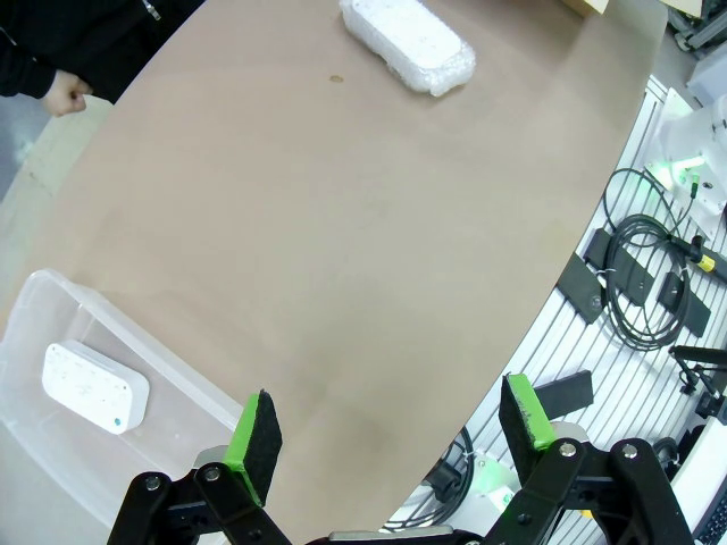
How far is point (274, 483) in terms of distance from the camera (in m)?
0.439

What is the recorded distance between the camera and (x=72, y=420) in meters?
0.419

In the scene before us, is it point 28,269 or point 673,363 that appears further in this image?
point 673,363

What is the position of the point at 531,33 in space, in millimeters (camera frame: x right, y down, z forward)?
(237, -345, 476)

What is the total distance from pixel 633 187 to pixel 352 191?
1.763 feet

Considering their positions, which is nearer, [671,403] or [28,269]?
[28,269]

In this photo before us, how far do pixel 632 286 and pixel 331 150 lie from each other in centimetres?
54.6

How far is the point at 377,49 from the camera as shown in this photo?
1.442ft

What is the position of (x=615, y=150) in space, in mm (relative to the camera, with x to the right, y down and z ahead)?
(346, -175, 473)

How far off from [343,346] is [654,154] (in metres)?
0.678

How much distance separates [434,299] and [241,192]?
25.1 cm

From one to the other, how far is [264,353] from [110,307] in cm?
19.1

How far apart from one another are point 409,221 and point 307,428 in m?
0.261

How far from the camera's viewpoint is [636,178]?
0.627 meters

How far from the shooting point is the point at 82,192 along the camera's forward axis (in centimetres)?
44.2

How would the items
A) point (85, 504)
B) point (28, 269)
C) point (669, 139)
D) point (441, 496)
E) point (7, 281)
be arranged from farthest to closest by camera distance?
1. point (7, 281)
2. point (669, 139)
3. point (441, 496)
4. point (28, 269)
5. point (85, 504)

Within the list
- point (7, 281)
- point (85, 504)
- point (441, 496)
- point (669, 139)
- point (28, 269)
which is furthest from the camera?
point (7, 281)

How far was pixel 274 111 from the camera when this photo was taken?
1.497ft

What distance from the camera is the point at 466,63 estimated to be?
42.2 centimetres

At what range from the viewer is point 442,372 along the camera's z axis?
0.453 metres

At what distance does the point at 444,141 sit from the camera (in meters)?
0.463

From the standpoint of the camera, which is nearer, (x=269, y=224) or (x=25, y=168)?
(x=269, y=224)

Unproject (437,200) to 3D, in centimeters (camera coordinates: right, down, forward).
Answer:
(8.6, -8.8, 46.0)
